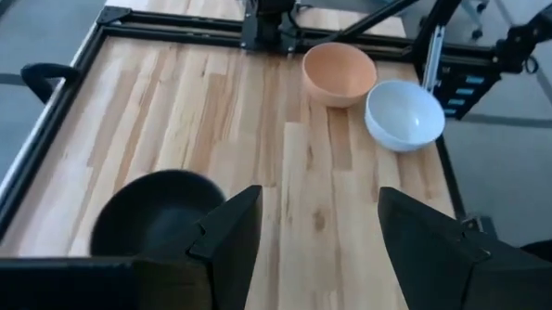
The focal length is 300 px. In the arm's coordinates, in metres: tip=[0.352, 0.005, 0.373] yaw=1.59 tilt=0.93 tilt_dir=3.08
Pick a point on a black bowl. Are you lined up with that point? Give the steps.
Black bowl: at (170, 198)
Spot straight below the gripper: (278, 308)
Gap right in the picture ≈ -0.150 m
Gap up in the picture ≈ 0.116 m
Picture right, in the arm's axes = (cos(yaw), sin(yaw)) = (cos(1.59), sin(1.59)) = (-0.019, 1.000)
Picture up, in the arm's axes = (-sin(yaw), cos(yaw)) = (-1.000, -0.019)
Move = gap right × picture right + gap up × picture up = -0.150 × (-0.019, 1.000) + 0.116 × (-1.000, -0.019) = (-0.113, -0.152) m
Goal = tip + move = (0.352, 0.005) + (-0.113, -0.152) = (0.239, -0.147) m
Distance to move = √((-0.113)² + (-0.152)²) = 0.189 m
Lined up (within 0.02 m)? 0.189 ≥ 0.02, so no
